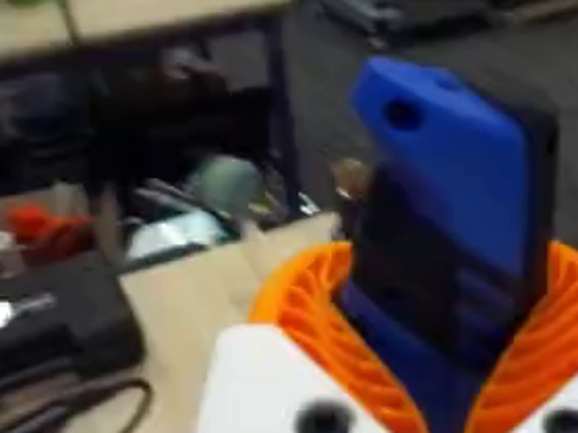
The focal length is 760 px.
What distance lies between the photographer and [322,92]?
3.998 metres

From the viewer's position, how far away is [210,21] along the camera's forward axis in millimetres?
2595

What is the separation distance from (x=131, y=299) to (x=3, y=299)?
0.492 ft

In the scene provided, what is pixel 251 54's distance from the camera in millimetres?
4433

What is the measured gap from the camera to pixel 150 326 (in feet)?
3.299

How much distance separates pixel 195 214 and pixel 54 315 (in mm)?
395

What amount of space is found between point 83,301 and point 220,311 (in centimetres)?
16.4

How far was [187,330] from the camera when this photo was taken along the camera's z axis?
987 millimetres

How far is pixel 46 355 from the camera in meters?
0.959

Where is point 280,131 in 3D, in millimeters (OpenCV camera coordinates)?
(-22, -294, 2671)

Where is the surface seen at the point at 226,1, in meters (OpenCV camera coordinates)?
(-0.206, -0.750, 2.725)

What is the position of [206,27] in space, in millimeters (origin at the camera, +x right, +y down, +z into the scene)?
(-263, -621, 2593)

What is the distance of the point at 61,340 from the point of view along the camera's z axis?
0.962 metres

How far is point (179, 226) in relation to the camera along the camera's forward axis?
1.262 meters

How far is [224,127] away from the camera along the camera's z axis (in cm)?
273.0
